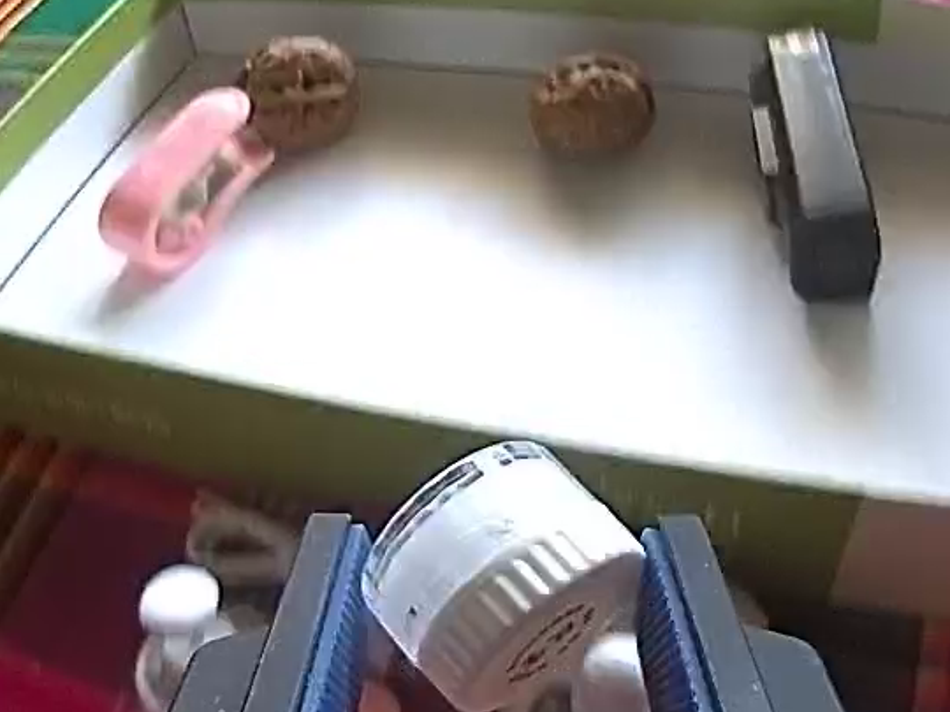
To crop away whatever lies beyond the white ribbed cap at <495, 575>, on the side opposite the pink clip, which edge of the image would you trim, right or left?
Right
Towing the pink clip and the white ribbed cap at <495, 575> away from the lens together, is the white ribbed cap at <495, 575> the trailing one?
Yes
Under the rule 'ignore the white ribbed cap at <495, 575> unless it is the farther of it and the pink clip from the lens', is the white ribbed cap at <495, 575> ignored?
Yes
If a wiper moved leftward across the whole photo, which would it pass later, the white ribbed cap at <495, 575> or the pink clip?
The pink clip
